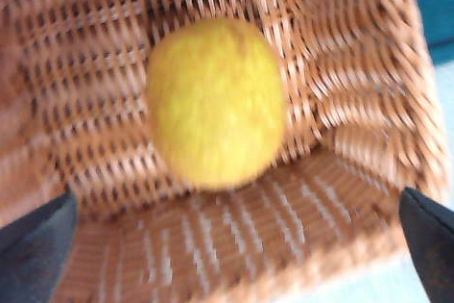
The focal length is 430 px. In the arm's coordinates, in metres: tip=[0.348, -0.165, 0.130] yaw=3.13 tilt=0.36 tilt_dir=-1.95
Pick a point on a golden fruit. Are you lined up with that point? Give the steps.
Golden fruit: pixel (217, 102)
Where the gripper would land: (227, 171)
Offset right in the image ≈ -0.004 m
Offset up in the image ≈ 0.027 m
Image right, in the arm's axes = (cos(yaw), sin(yaw)) = (cos(3.13), sin(3.13)) = (-1.000, 0.012)
Image up, in the arm's axes = (-sin(yaw), cos(yaw)) = (-0.012, -1.000)
Move = offset right × image right + offset up × image up = -0.004 × (-1.000, 0.012) + 0.027 × (-0.012, -1.000) = (0.004, -0.027) m
New position = tip + move = (0.348, -0.165) + (0.004, -0.027) = (0.352, -0.192) m
Length of the move = √(0.004² + (-0.027)²) = 0.027 m
Lined up (within 0.02 m)? 0.027 ≥ 0.02, so no
